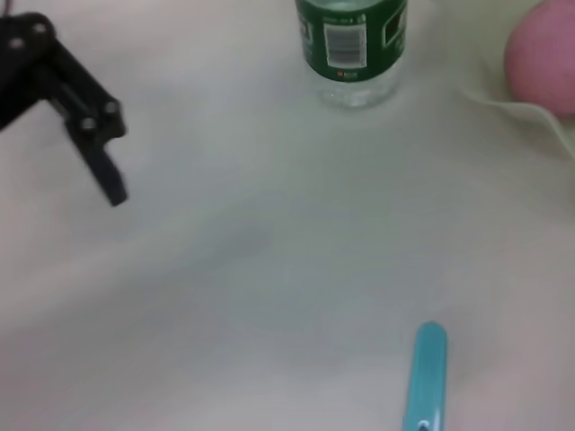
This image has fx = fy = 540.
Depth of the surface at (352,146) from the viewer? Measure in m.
0.321 meters.
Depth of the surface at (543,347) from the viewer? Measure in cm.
26.0 centimeters.
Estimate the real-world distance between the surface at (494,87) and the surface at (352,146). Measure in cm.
9.0 centimeters.
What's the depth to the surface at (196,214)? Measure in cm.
31.6 centimeters.
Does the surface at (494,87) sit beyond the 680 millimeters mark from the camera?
No.
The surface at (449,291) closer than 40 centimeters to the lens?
Yes.
